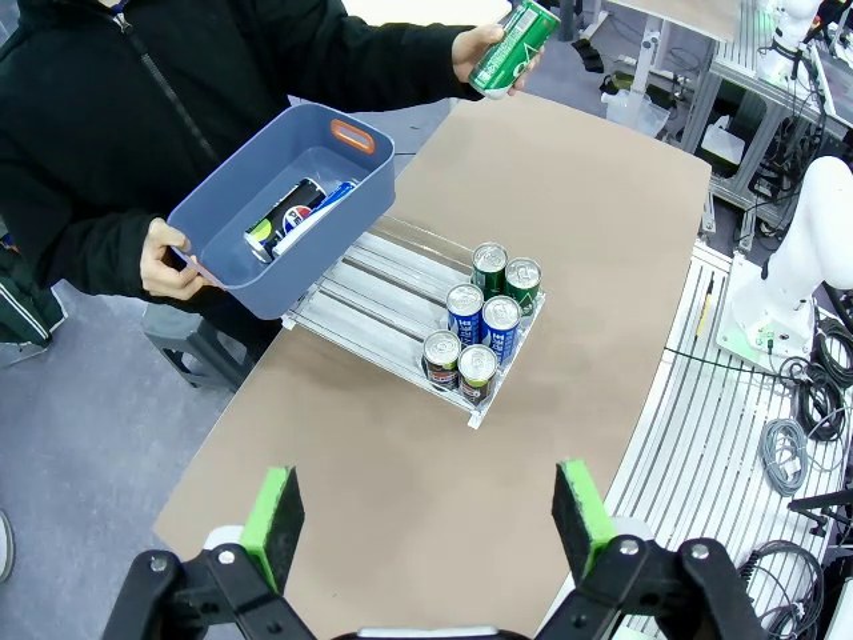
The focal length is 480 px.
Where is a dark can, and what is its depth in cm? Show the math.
Pixel: (477, 360)
Opposite edges: (460, 375), (495, 375)
Apparent size = 495 - 460 = 35 px
Actual size ~ 4.5 cm
Distance from the camera = focal length * actual size / apparent size = 480 * 4.5 / 35 = 61.7 cm
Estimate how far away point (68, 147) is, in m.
0.476
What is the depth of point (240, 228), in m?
0.648
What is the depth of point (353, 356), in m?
0.778
